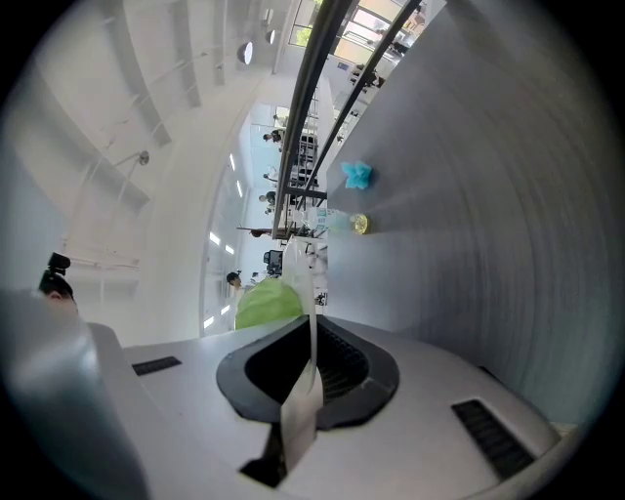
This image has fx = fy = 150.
Prompt: Which is farther away in this picture, point (262, 151) or point (185, 226)?
Response: point (262, 151)

Prompt: If you measured straight from point (270, 161) to point (262, 151) with a ruler, what would you get in cm? Digits only.
Response: 48

Prompt: Give an estimate of the distance between point (189, 282) and point (185, 226). Measure in cm. Digits only.
Response: 100

Prompt: Length of the straight line joining point (392, 260) and point (347, 298) in cm? Digits only.
Response: 22

Prompt: With point (219, 123) as zero, what's the depth of point (270, 161) in cm? Digits only.
Response: 162

